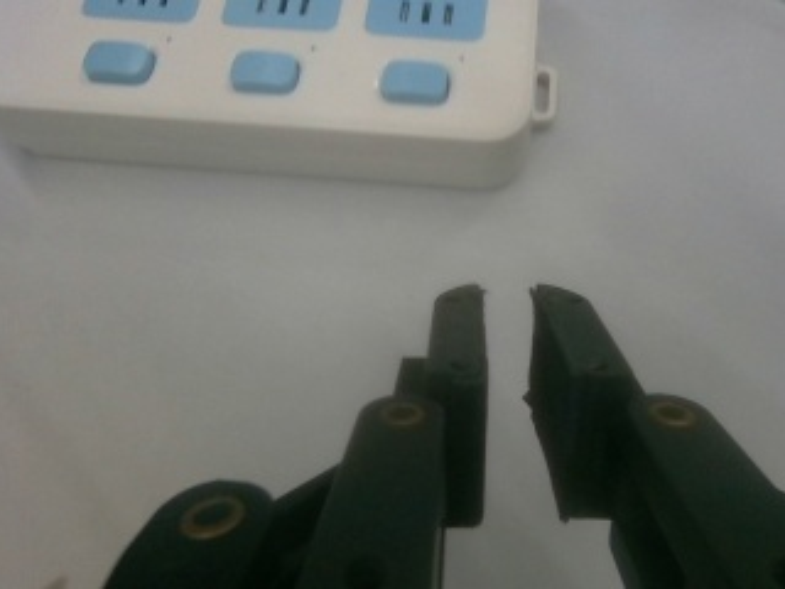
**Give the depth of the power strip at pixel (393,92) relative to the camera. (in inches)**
5.8 inches

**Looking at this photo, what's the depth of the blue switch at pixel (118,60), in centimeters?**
14.8 centimeters

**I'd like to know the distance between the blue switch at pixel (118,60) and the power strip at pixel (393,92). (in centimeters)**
7.8 centimeters

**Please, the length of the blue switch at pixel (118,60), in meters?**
0.019 meters

